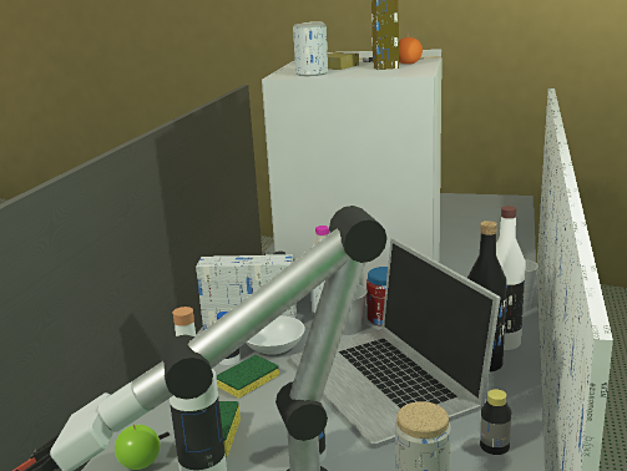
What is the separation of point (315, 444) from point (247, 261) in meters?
0.622

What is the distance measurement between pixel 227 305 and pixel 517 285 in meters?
0.636

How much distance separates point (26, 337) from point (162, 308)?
0.593 meters

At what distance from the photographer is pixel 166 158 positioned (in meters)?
2.019

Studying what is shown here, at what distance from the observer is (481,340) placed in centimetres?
131.4

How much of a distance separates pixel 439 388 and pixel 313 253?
0.532 m

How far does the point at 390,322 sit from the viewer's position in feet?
5.213

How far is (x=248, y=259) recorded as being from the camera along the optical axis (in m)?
1.648

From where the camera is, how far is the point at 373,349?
5.046 ft

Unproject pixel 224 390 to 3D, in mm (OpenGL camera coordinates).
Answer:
(-174, -305, -1438)

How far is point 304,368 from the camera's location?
1.053 m

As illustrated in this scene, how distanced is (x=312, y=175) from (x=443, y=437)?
77.1cm

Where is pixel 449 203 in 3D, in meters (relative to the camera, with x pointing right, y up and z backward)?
(0.454, 0.106, -2.446)

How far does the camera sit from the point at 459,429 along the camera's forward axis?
128.6 centimetres

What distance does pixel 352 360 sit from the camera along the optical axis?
1500 millimetres

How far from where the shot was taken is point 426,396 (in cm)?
136.3

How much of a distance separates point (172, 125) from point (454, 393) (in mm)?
1119

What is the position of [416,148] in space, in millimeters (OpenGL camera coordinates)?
(228, 191, -1614)

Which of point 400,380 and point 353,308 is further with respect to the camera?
point 353,308
